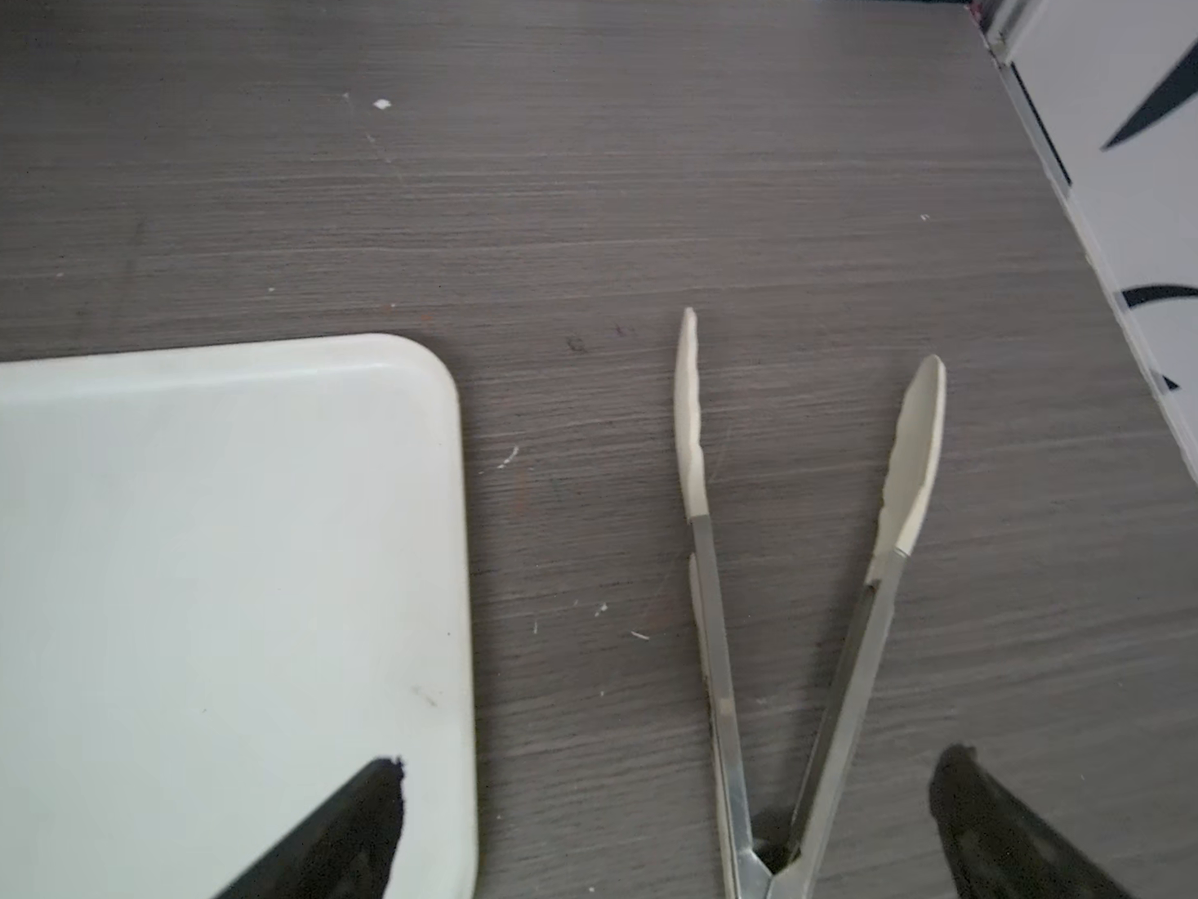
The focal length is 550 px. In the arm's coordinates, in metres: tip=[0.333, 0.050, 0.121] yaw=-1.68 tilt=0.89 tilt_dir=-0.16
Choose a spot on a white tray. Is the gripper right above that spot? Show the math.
White tray: at (179, 571)
Going straight down, the gripper lands at: (649, 758)
Offset right in the image ≈ -0.174 m
Offset up in the image ≈ 0.060 m
Image right, in the arm's axes = (cos(yaw), sin(yaw)) = (cos(-1.68), sin(-1.68)) = (-0.109, -0.994)
Image up, in the arm's axes = (-sin(yaw), cos(yaw)) = (0.994, -0.109)
Move = offset right × image right + offset up × image up = -0.174 × (-0.109, -0.994) + 0.060 × (0.994, -0.109) = (0.079, 0.166) m
Target = tip + move = (0.333, 0.050) + (0.079, 0.166) = (0.412, 0.216) m
Distance to move = √(0.079² + 0.166²) = 0.184 m
Lined up (within 0.02 m)? 0.184 ≥ 0.02, so no
